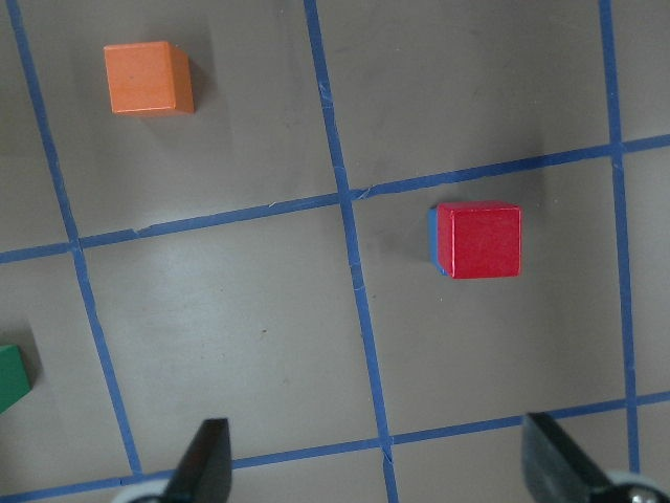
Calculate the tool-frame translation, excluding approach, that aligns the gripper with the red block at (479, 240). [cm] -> 8.6 cm to the right, then 5.0 cm up.
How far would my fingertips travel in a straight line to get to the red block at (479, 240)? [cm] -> Approximately 20.4 cm.
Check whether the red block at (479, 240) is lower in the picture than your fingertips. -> No.
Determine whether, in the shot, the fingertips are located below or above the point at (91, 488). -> Above.
